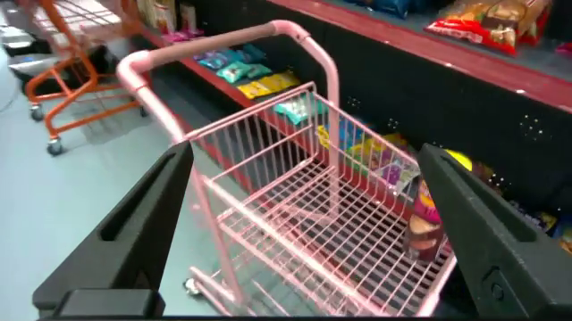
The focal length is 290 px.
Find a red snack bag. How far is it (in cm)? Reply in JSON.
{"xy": [499, 23], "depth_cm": 51.7}
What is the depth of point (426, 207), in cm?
46.2
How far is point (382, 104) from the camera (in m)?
1.01
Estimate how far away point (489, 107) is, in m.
0.77
